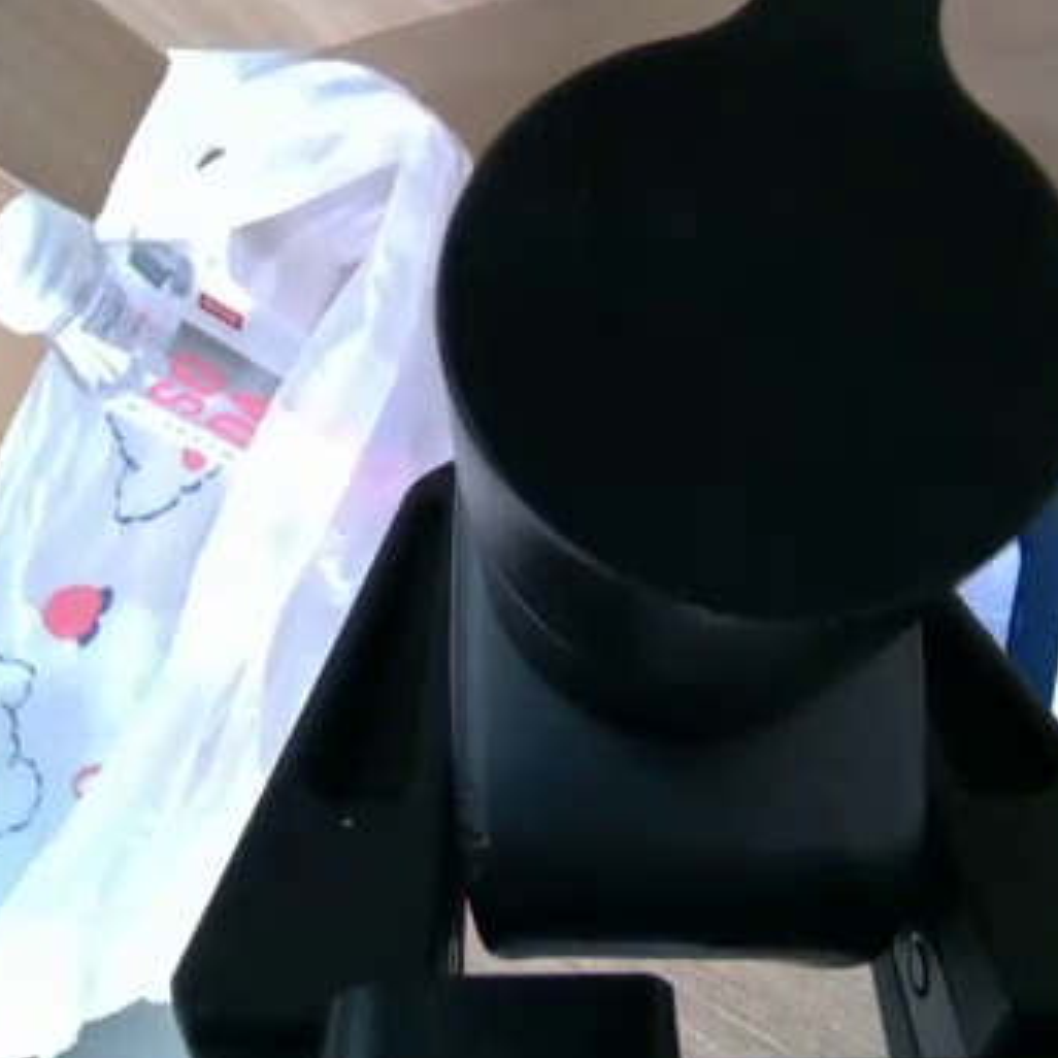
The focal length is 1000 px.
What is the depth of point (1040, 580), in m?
0.202
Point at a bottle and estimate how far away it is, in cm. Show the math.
Pixel: (97, 295)
Opposite edges: (81, 382), (187, 248)
Size in pixels = √((187 - 81)² + (382 - 248)²) = 171 px
True size ≈ 5.4 cm
Depth = focal length × true size / size in pixels = 1000 × 5.4 / 171 = 31.6 cm
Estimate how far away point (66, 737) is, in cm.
40.2
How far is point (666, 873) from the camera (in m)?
0.077
